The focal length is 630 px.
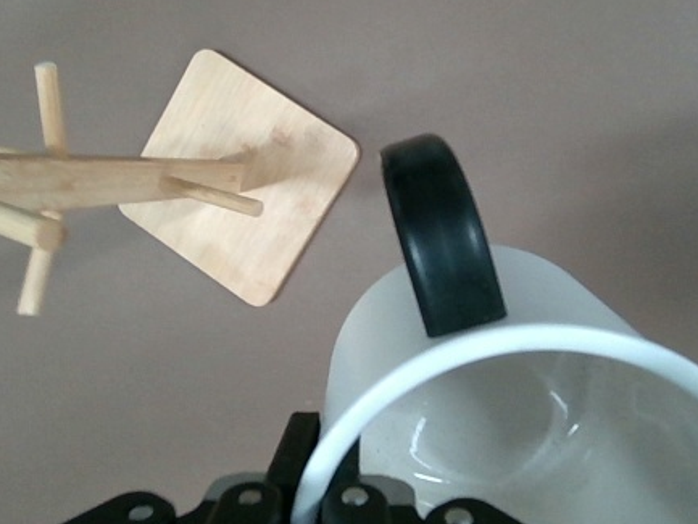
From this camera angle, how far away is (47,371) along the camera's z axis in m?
0.59

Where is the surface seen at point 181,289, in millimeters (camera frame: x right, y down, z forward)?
(-146, 23, 549)

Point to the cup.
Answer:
(565, 439)

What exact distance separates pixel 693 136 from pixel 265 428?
1.349ft

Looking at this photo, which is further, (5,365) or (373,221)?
(5,365)

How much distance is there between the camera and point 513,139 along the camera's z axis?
467mm

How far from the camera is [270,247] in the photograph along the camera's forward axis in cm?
51.3

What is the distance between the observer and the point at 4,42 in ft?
1.83

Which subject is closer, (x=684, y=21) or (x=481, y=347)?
(x=481, y=347)

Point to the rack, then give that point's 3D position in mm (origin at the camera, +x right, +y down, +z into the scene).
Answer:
(81,182), at (-132, -39, 307)

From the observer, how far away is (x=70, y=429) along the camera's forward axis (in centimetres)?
59.6

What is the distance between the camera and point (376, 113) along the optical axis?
488mm

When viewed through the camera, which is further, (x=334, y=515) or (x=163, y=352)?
(x=163, y=352)

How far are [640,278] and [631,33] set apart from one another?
0.18 meters

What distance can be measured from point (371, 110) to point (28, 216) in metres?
0.33

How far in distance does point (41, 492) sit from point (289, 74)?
463mm

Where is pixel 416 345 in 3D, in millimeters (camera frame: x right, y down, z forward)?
(13, 15, 117)

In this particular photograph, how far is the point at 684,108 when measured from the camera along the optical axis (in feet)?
1.43

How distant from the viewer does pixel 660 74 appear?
437 millimetres
